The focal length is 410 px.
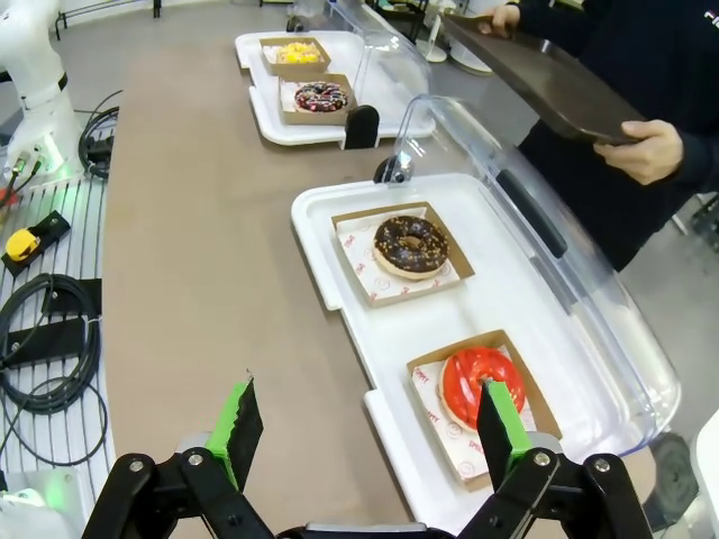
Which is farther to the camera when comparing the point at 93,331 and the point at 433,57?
the point at 433,57

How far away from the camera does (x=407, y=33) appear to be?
280.2 cm

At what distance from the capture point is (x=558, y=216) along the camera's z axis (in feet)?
1.09

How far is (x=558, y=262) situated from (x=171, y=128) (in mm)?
614

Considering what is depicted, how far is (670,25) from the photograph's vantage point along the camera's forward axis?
1.335 ft

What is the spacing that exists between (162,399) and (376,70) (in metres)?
0.54

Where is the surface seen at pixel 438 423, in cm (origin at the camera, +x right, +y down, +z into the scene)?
(7.9, 14.7, 38.6)

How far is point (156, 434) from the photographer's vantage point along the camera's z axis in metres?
0.34

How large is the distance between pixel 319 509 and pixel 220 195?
41.3cm

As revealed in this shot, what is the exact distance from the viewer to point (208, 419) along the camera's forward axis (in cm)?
36.5

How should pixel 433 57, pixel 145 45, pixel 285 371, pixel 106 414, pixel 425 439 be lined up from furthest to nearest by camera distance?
pixel 433 57 → pixel 145 45 → pixel 106 414 → pixel 285 371 → pixel 425 439

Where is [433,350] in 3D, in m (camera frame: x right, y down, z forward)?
(0.075, 0.075, 0.408)

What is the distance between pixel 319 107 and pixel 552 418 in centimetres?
57.2

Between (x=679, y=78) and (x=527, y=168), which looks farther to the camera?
(x=679, y=78)

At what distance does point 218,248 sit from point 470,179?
1.298 ft

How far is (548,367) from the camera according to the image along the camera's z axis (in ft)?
1.51

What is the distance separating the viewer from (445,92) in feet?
8.85

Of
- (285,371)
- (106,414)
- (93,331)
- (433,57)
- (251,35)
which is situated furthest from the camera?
(433,57)

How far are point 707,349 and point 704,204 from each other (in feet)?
5.39

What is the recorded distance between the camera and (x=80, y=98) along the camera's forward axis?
6.576ft

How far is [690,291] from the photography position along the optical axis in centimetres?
205.2

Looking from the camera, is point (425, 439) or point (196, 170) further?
point (196, 170)

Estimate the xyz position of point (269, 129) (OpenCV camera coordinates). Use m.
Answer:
(-0.142, -0.231, 0.596)
